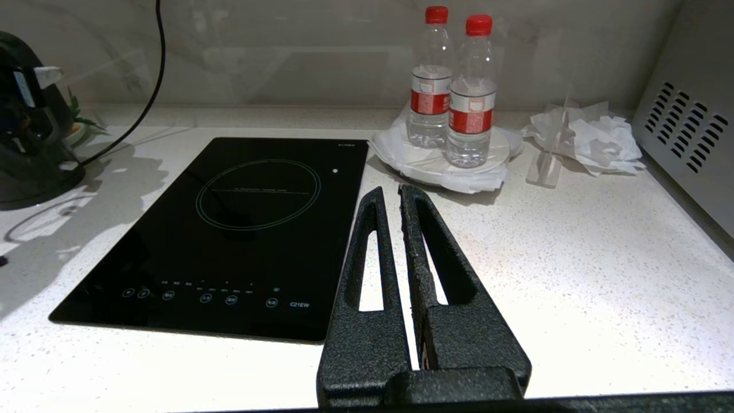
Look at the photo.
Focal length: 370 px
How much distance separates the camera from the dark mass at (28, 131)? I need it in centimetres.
Around 49.9cm.
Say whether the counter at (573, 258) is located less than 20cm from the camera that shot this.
no
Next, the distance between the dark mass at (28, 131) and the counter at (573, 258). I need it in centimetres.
72.9cm
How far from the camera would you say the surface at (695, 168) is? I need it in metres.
The depth is 0.496m.
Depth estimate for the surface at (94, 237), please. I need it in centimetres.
Roughly 49.3cm.
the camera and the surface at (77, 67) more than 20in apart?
yes
